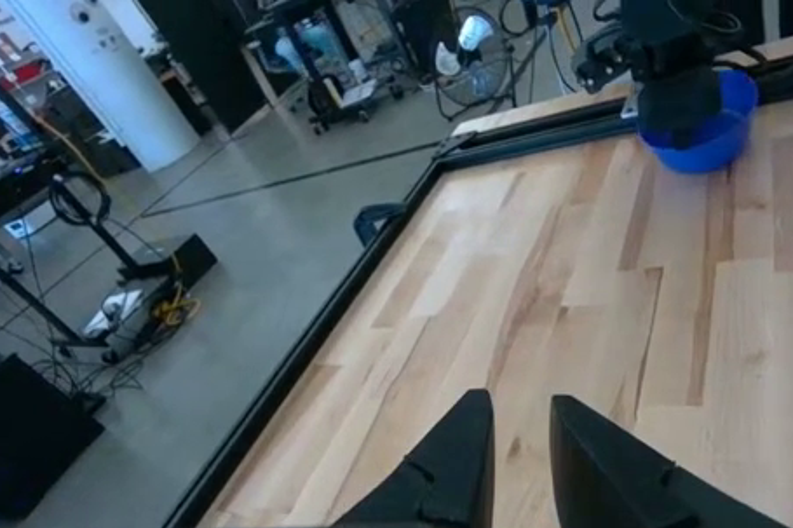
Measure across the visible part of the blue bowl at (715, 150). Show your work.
Real span ≈ 11.3 cm
Edge pixels: (665, 164), (757, 92)
Span in pixels = √((757 - 665)² + (164 - 92)²) = 117 px
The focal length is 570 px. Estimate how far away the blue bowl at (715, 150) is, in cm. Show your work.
Depth = focal length · real span / span in pixels = 570 · 11.3 / 117 = 55.1 cm
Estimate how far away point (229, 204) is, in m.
4.272
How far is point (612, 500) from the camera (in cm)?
7.1
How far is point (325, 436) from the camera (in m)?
0.511
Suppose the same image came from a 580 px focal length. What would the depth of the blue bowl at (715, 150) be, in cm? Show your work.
Depth = focal length · real span / span in pixels = 580 · 11.3 / 117 = 56.0 cm
